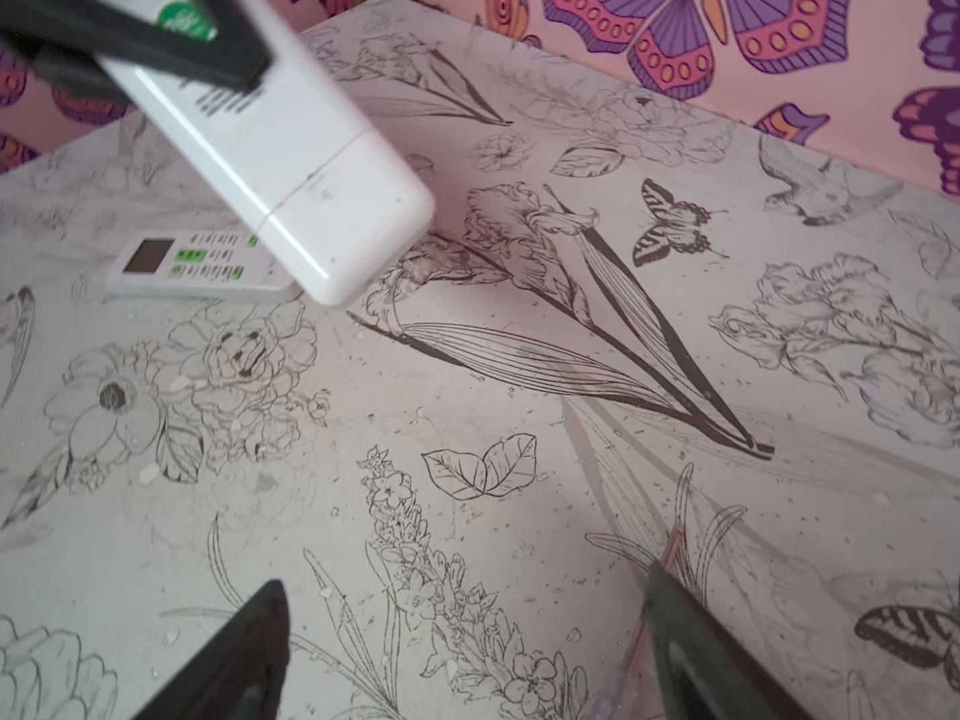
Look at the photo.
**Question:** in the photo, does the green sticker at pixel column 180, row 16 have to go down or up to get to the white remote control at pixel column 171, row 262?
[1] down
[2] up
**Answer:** 1

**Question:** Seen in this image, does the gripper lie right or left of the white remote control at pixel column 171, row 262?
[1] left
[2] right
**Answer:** 2

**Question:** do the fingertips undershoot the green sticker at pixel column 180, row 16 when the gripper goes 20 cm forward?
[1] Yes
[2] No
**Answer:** 2

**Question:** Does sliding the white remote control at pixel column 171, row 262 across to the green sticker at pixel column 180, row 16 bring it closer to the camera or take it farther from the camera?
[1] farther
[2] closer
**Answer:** 2

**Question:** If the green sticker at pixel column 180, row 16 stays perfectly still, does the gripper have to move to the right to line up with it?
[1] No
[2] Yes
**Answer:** 1

